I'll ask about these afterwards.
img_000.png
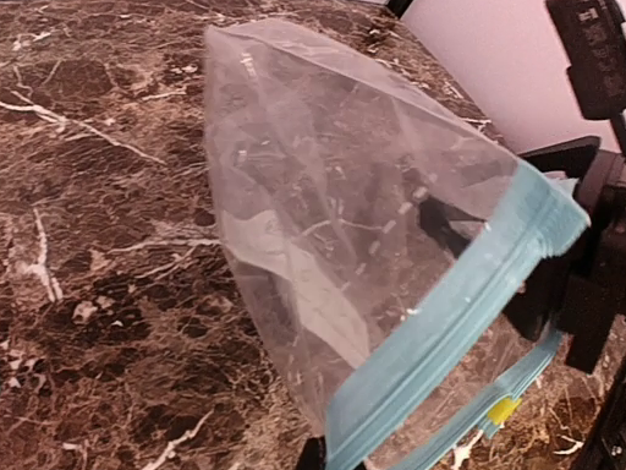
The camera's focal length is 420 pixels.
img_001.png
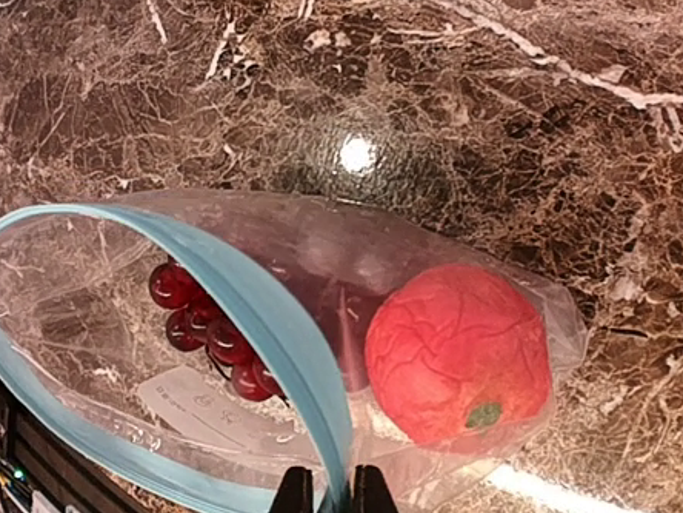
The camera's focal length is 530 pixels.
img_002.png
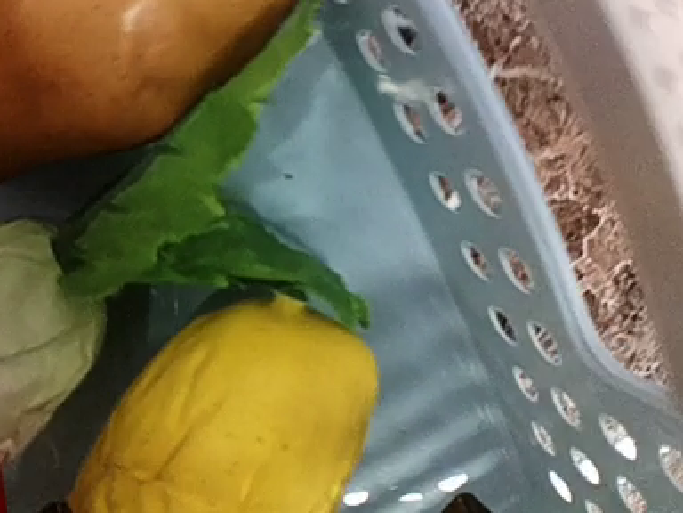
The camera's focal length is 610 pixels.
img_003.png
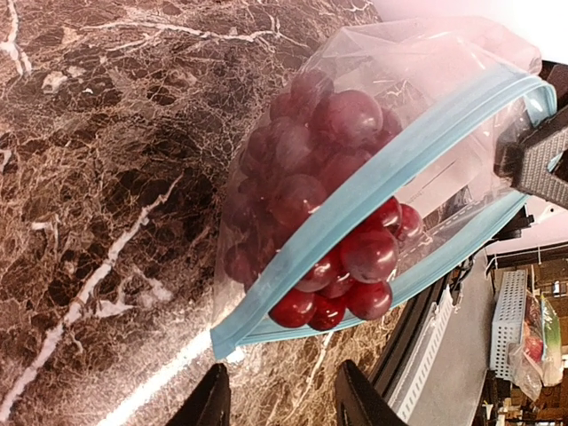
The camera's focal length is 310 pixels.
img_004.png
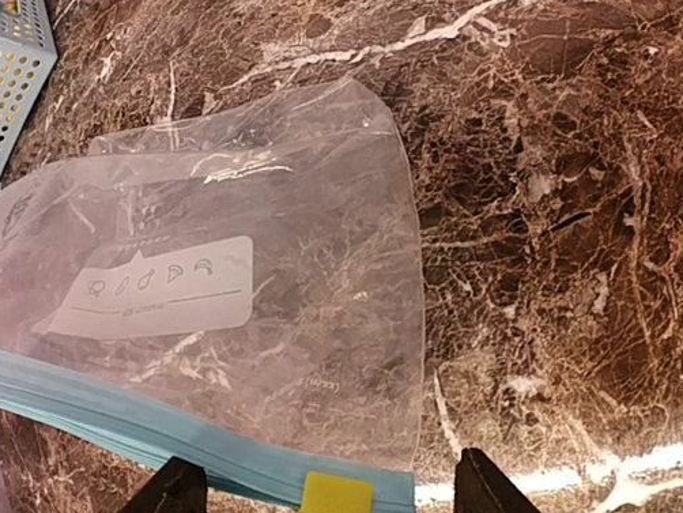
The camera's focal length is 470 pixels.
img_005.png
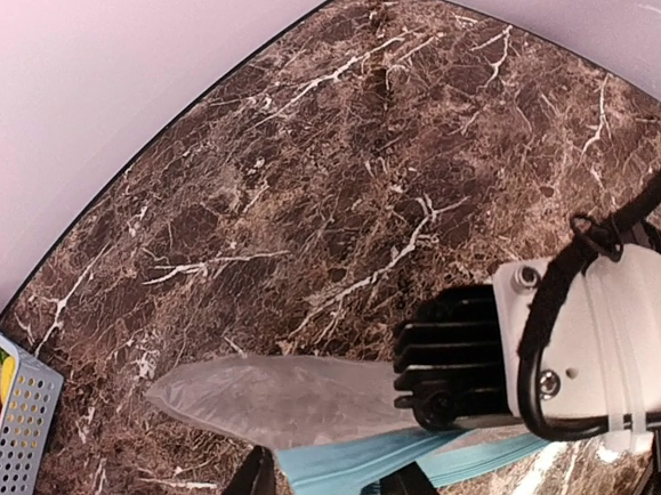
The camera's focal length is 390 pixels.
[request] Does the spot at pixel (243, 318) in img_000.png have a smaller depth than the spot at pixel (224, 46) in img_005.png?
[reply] yes
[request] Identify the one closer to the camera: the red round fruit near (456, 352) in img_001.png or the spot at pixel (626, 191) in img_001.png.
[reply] the red round fruit near (456, 352) in img_001.png
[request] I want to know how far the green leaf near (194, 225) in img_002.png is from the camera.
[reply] 0.097 meters
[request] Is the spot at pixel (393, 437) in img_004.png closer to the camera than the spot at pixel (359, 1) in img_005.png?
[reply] yes
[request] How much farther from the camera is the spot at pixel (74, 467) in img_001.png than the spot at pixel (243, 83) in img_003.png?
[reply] 0.146 meters
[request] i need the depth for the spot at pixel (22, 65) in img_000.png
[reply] 0.292 meters
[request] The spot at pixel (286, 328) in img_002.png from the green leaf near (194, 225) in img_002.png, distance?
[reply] 0.022 meters
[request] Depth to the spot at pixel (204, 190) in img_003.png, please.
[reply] 0.185 meters
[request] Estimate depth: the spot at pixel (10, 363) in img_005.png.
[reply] 0.328 meters
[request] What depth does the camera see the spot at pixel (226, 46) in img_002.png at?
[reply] 0.090 meters
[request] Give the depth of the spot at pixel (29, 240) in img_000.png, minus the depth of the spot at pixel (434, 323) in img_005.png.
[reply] 0.145 meters
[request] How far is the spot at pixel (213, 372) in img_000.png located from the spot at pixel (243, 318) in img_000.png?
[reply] 0.043 meters
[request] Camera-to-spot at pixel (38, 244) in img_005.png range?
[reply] 0.448 meters
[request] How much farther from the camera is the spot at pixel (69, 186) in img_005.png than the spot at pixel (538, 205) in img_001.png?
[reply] 0.231 meters
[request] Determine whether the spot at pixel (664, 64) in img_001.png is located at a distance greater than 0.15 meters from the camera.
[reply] yes
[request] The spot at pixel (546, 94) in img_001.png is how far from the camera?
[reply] 0.221 meters
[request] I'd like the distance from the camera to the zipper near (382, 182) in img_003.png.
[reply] 0.073 meters
